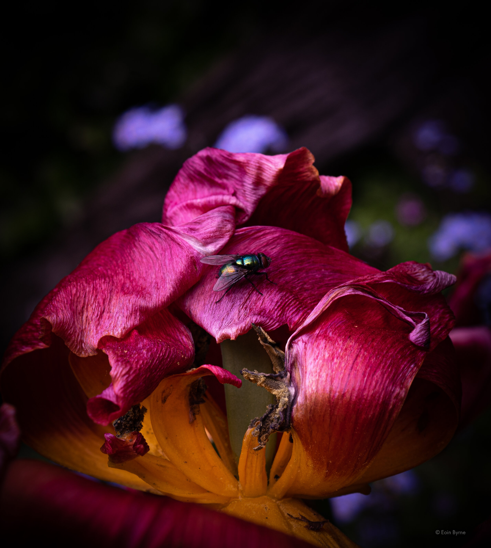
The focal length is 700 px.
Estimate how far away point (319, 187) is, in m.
0.127
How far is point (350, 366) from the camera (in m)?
0.107
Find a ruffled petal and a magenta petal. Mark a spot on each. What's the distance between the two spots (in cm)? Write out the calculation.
Ruffled petal: pixel (356, 378), depth: about 10.6 cm
Magenta petal: pixel (129, 305), depth: about 11.0 cm
Offset across the image: about 3.7 cm
Depth offset = 11.0 - 10.6 = 0.4 cm
Distance = sqrt(offset across the image^2 + depth offset^2) = sqrt(3.7^2 + 0.4^2) = 3.7 cm
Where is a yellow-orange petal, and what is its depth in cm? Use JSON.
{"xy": [189, 434], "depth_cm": 12.2}
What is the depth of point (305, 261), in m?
0.117
